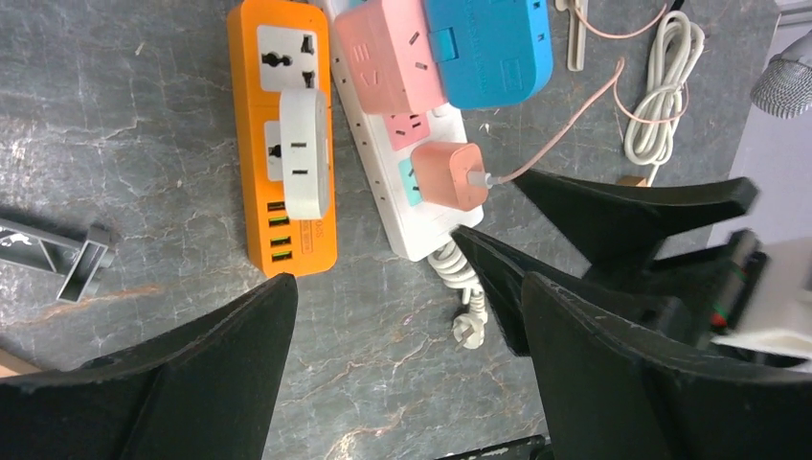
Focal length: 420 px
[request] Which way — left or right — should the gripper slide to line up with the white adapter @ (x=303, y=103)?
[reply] Left
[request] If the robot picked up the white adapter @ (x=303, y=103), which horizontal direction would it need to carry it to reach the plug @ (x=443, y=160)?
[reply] Right
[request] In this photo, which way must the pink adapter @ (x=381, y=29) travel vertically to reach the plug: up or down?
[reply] Down
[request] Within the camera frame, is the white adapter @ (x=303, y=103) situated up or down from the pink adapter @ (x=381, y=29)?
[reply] Down
